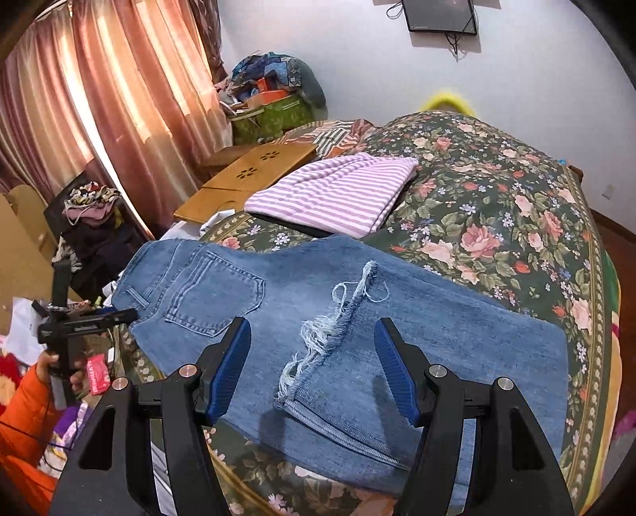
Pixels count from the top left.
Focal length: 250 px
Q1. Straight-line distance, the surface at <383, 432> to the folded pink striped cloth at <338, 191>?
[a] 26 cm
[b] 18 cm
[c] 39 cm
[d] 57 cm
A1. [c] 39 cm

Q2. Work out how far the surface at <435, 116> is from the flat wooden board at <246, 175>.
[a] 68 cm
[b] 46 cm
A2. [a] 68 cm

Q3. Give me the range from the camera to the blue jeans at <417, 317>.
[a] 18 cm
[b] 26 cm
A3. [a] 18 cm

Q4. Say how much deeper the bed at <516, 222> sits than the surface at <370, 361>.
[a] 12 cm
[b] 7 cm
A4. [a] 12 cm

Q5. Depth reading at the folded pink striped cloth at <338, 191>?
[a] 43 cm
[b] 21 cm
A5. [a] 43 cm

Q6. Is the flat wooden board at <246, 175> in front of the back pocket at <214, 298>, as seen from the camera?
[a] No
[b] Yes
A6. [a] No

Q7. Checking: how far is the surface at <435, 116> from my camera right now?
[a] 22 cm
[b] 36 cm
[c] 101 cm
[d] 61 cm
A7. [d] 61 cm

